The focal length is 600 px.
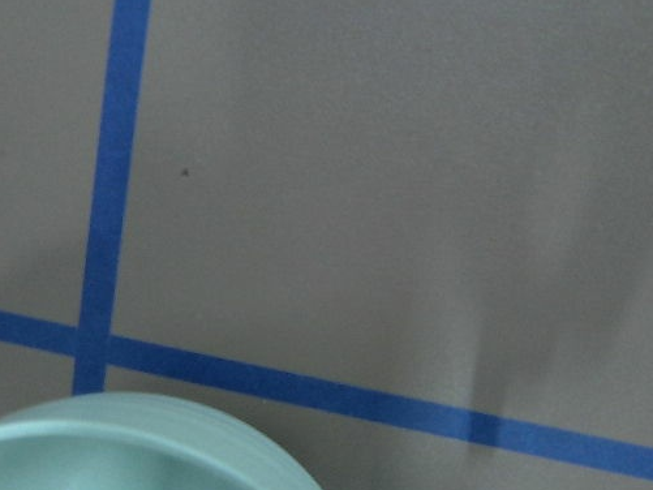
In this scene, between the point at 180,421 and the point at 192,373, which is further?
the point at 192,373

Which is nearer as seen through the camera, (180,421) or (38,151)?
(180,421)

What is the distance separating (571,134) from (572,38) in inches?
0.96

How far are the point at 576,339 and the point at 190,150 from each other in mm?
120

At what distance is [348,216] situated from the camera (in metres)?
0.167

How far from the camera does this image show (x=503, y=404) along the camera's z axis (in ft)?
0.570

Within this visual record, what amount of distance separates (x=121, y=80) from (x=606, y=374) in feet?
0.518

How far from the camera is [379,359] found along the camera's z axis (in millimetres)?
174

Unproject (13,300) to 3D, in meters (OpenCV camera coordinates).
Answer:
(-0.094, 0.017, 0.181)

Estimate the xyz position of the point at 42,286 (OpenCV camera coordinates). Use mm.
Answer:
(-84, 12, 179)

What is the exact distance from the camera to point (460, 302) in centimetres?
16.9

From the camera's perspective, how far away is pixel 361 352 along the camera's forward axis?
0.572 feet

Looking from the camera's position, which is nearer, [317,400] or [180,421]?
[180,421]

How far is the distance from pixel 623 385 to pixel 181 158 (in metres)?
0.139

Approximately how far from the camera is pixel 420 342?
0.172m

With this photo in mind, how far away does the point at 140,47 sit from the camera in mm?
162

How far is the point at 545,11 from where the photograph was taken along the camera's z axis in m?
0.151

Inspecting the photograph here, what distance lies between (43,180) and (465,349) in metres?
0.130

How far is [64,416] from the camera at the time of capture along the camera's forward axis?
0.464 feet

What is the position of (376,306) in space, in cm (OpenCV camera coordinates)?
(1.4, 1.8, 17.1)
